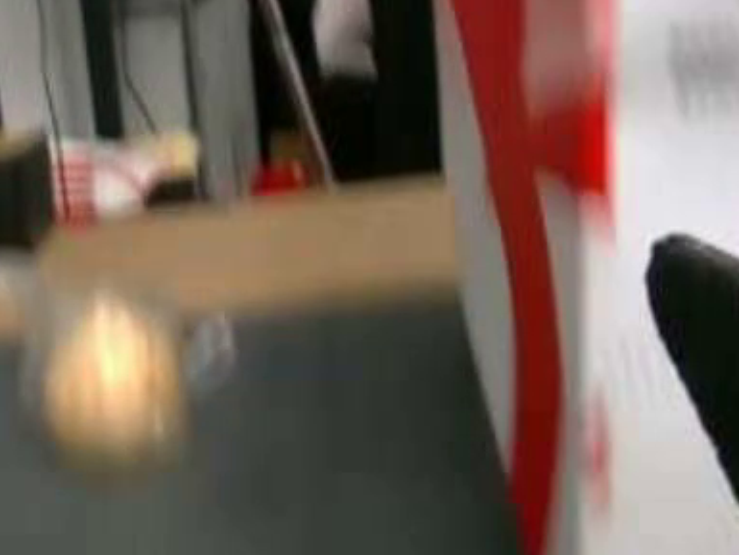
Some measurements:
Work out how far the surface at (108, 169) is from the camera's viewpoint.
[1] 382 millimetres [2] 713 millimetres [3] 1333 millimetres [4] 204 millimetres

[3]

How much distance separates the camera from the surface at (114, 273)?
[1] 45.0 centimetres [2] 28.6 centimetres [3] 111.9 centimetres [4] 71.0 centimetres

[4]

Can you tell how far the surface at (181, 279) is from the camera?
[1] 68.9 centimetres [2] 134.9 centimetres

[1]

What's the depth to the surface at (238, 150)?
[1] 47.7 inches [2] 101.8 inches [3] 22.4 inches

[2]

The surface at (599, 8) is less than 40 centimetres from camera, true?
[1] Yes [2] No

[1]

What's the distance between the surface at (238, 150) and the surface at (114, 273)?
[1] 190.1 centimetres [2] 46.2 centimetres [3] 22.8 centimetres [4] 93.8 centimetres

[1]

